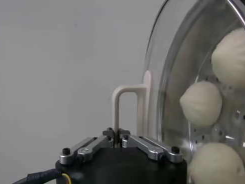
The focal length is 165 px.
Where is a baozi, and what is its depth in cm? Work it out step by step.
Location: (201, 102)
Endpoints: (195, 83), (209, 125)
Size in the image = √((209 - 195)² + (125 - 83)²) = 44 px
True size ≈ 7.7 cm
Depth = focal length × true size / size in the image = 165 × 7.7 / 44 = 28.9 cm
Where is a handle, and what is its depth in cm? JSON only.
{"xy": [126, 102], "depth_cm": 55.0}
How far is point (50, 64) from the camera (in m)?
0.528
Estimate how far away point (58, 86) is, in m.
0.540
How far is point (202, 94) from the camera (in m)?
0.264
